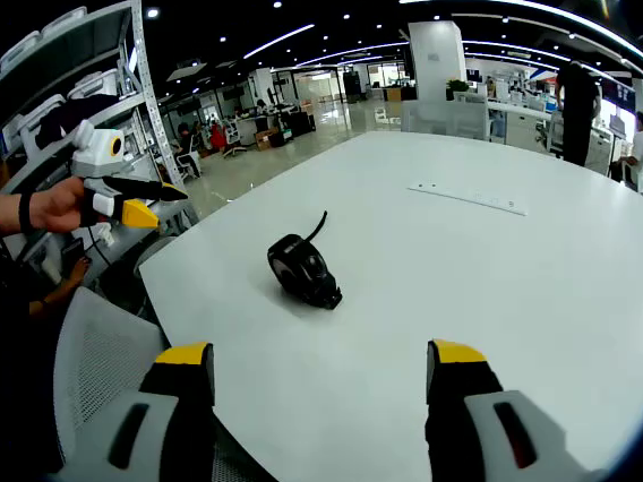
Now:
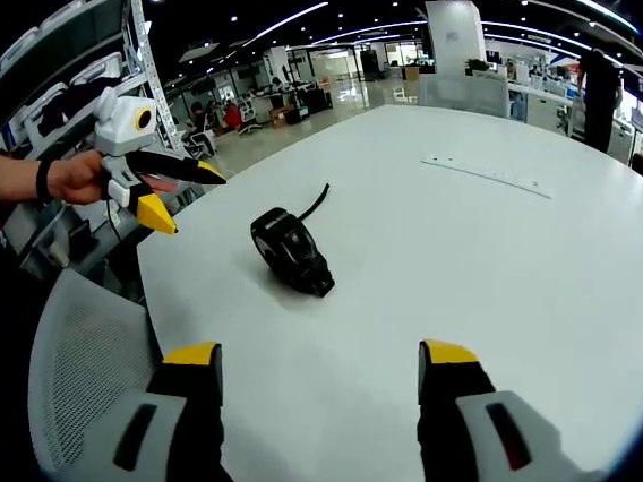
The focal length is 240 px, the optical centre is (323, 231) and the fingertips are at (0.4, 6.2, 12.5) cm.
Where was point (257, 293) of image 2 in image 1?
[272, 308]
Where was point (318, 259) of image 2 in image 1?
[328, 277]
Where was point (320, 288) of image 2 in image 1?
[331, 301]
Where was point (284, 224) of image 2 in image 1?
[301, 248]
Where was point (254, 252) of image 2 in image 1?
[268, 273]
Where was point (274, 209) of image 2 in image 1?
[289, 236]
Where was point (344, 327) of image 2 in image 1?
[354, 334]
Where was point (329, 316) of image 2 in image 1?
[340, 326]
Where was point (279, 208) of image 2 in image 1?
[293, 235]
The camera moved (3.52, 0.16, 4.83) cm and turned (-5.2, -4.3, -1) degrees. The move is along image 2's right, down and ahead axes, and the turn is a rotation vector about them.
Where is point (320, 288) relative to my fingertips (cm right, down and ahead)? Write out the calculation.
In image 1: (331, 301)
Lens distortion: small
Without the rotation = (331, 301) rotated by (5.2, 4.3, 1) degrees = (348, 278)
Parallax in x = 348 - 320 = 28 px
Pixels from centre = 348 - 323 = 25 px
Depth = (focal length * move right - pixels from centre * move ahead) / parallax = (240 * 3.52 - 25 * 4.83) / 28 = (844.8 - 120.75) / 28 = 724.05 / 28 = 25.9 cm
Right of the camera = (x - centre x) * depth / focal length = (320 - 323) * 25.9 / 240 = -0.3 cm
Down from the camera = (y - centre y) * depth / focal length = (288 - 231) * 25.9 / 240 = 6.2 cm
Offset = (right, down, depth) - fingertips = (-0.3, 6.2, 25.9) - (0.4, 6.2, 12.5) = (-0.7, 0.0, 13.4) cm
Is that point where the fingertips would close? no
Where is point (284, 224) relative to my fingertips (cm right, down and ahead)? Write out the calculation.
In image 1: (301, 248)
Lens distortion: small
Without the rotation = (301, 248) rotated by (5.2, 4.3, 1) degrees = (319, 226)
Parallax in x = 319 - 284 = 35 px
Pixels from centre = 319 - 323 = -4 px
Depth = (focal length * move right - pixels from centre * move ahead) / parallax = (240 * 3.52 - (-4) * 4.83) / 35 = (844.8 - (-19.32)) / 35 = 864.12 / 35 = 24.7 cm
Right of the camera = (x - centre x) * depth / focal length = (284 - 323) * 24.7 / 240 = -4.0 cm
Down from the camera = (y - centre y) * depth / focal length = (224 - 231) * 24.7 / 240 = -0.7 cm
Offset = (right, down, depth) - fingertips = (-4.0, -0.7, 24.7) - (0.4, 6.2, 12.5) = (-4.4, -6.9, 12.2) cm
Is that point where the fingertips would close? no
